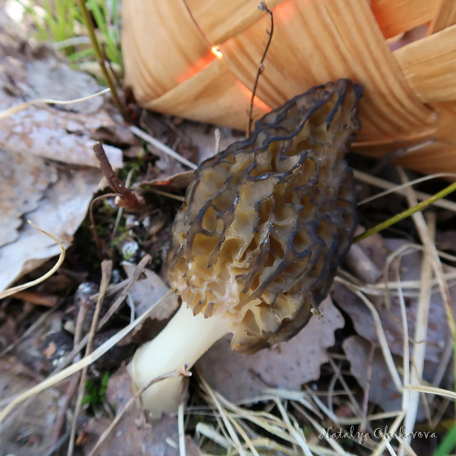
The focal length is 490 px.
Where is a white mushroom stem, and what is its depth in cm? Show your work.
Position in the image: (173, 357)
Opposite edges: (142, 405), (213, 315)
Size in pixels = √((213 - 142)² + (405 - 315)²) = 115 px
True size ≈ 2.9 cm
Depth = focal length × true size / size in pixels = 490 × 2.9 / 115 = 12.4 cm
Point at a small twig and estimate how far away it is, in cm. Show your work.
Position in the image: (75, 377)
Opposite edges: (54, 442), (86, 302)
Size in pixels = √((86 - 54)² + (442 - 302)²) = 144 px
True size ≈ 3.7 cm
Depth = focal length × true size / size in pixels = 490 × 3.7 / 144 = 12.6 cm
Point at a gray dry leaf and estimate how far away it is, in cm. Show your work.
Position in the image: (273, 359)
Opposite edges: (210, 383), (343, 325)
Size in pixels = √((343 - 210)² + (383 - 325)²) = 145 px
True size ≈ 4.0 cm
Depth = focal length × true size / size in pixels = 490 × 4.0 / 145 = 13.5 cm
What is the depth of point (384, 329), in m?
0.14
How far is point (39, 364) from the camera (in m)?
0.13
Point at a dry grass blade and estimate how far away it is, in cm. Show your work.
Position in the image: (421, 332)
Opposite edges: (402, 452), (433, 215)
Size in pixels = √((433 - 402)² + (452 - 215)²) = 239 px
True size ≈ 6.7 cm
Depth = focal length × true size / size in pixels = 490 × 6.7 / 239 = 13.7 cm
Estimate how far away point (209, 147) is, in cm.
15.3
